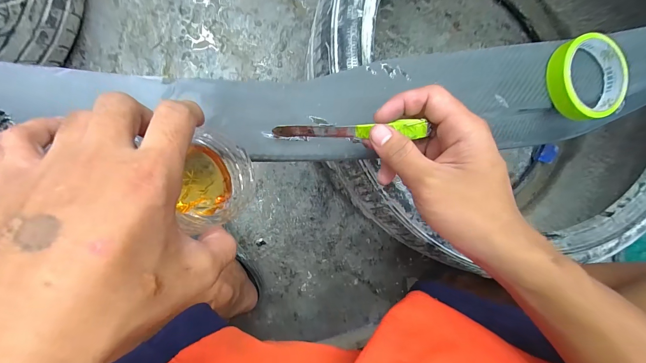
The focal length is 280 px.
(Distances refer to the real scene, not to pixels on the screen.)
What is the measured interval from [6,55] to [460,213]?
613 millimetres

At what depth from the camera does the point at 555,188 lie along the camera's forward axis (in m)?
0.624

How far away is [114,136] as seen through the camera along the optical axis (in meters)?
0.141

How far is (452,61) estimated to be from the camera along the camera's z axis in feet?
0.947

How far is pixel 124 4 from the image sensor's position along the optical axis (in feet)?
1.732

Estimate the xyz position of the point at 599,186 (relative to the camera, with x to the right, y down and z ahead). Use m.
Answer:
(0.532, 0.009, 0.547)

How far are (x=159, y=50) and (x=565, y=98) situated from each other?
24.95 inches

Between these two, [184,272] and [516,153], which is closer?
[184,272]

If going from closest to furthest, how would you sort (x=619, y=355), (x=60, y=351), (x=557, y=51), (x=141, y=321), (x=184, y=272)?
(x=60, y=351) → (x=141, y=321) → (x=184, y=272) → (x=619, y=355) → (x=557, y=51)

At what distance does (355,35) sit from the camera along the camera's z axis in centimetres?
33.7

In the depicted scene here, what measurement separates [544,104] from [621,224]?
0.259 m

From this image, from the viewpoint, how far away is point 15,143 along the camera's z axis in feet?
0.465

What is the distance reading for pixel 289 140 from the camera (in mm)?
268

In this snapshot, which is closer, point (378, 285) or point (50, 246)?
point (50, 246)

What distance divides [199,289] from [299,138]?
0.157 metres

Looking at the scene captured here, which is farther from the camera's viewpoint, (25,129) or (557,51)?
(557,51)

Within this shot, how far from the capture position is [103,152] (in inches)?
5.28

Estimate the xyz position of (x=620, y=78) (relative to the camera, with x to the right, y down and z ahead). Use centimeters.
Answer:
(32.3, -11.2, 30.8)

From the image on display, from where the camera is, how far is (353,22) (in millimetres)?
337

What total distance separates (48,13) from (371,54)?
490 millimetres

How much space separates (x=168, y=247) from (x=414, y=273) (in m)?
0.587

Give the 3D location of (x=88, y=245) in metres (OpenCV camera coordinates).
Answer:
(-0.095, 0.026, 0.115)

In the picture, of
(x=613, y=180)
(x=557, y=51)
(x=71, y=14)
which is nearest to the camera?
(x=557, y=51)
